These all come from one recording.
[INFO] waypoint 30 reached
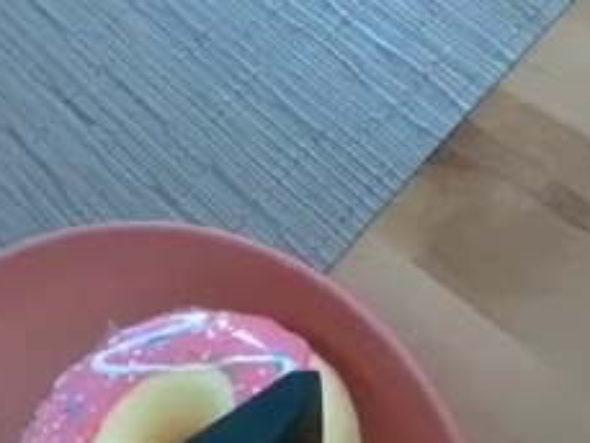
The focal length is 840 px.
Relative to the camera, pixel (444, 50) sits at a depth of 25.4 centimeters.
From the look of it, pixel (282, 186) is 25.6 centimeters from the camera.
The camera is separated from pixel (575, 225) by 22.3 centimeters.
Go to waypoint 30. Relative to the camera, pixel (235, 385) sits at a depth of 19.8 centimeters.
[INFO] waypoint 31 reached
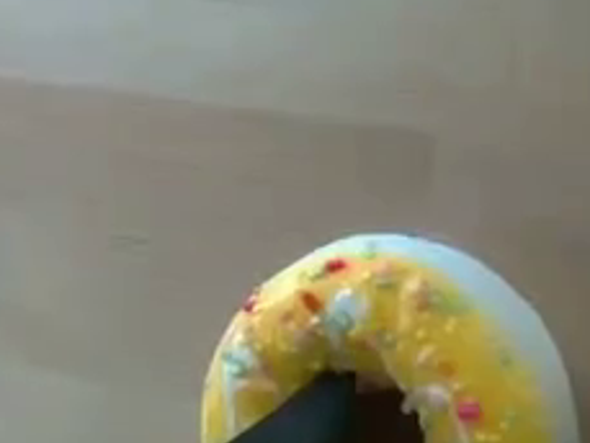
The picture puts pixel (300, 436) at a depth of 8.4 centimeters.
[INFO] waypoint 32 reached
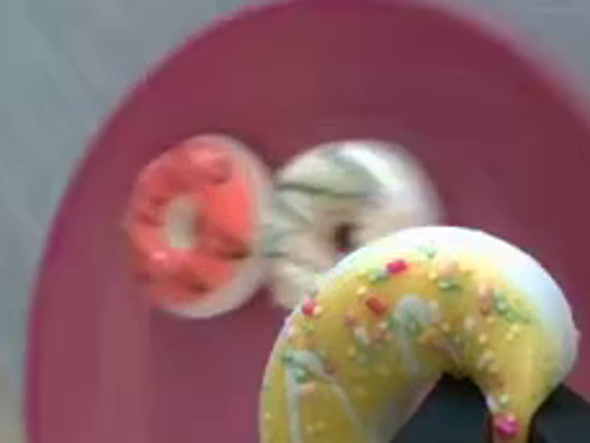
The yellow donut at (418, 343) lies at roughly 10.0 centimeters from the camera.
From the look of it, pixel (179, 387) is 25.7 centimeters from the camera.
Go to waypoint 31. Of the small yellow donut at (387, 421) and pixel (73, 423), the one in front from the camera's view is the small yellow donut at (387, 421).
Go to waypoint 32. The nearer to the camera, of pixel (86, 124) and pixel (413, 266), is pixel (413, 266).
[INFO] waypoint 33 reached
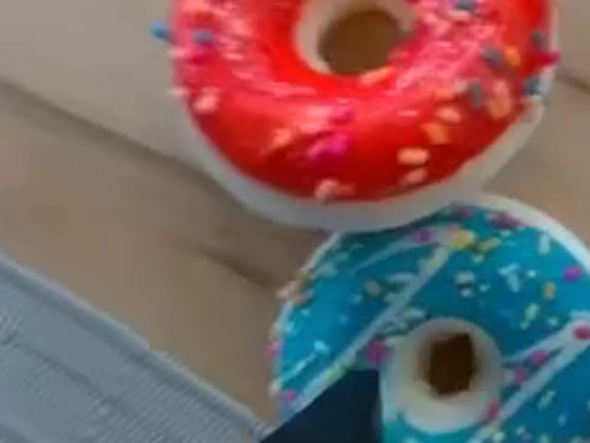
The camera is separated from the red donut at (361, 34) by 10.7 centimeters.
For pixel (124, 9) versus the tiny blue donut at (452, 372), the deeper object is pixel (124, 9).
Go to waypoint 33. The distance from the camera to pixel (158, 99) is 13.3 centimeters.
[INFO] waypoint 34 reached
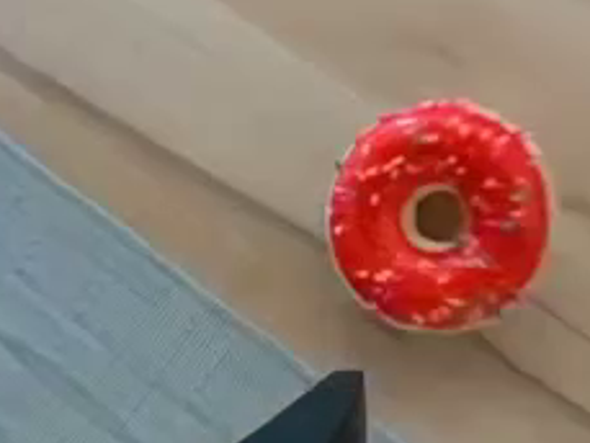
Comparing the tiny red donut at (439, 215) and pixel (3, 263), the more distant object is pixel (3, 263).
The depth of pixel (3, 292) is 22.2 centimeters.
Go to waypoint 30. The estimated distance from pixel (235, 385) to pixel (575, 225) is 10.1 centimeters.
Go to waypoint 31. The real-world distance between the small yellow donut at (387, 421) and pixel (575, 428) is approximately 2.3 centimeters.
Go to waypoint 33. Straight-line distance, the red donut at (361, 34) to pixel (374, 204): 2.4 centimeters.
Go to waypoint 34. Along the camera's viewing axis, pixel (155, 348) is 21.0 centimeters out.
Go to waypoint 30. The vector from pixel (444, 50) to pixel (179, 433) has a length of 13.5 centimeters.
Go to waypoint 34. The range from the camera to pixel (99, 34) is 21.7 centimeters.
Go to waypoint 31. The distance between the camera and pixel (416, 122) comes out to 10.5 centimeters.
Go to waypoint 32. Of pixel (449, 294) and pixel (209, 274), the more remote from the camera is pixel (209, 274).
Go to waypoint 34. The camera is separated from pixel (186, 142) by 20.9 centimeters.
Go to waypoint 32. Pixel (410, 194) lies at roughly 20.0 centimeters from the camera.
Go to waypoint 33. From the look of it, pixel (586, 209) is 11.9 centimeters from the camera.
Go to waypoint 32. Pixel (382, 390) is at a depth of 10.3 centimeters.
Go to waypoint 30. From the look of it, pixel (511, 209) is 23.1 centimeters from the camera.
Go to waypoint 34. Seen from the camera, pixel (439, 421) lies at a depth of 18.8 centimeters.
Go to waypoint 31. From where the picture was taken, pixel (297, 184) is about 11.2 centimeters away.
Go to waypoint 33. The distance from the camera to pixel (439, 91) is 9.4 centimeters.
